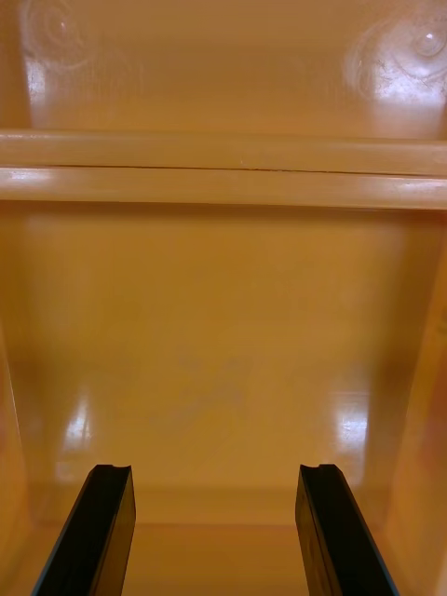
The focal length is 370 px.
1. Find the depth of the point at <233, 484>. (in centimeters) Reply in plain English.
Measured from the camera, the point at <233, 484> is 30.1 centimeters away.
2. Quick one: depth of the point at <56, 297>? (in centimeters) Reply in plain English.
The estimated depth of the point at <56, 297> from the camera is 25.2 centimeters.
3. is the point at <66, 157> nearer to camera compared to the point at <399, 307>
Yes.
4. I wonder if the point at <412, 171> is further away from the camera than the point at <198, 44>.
No.
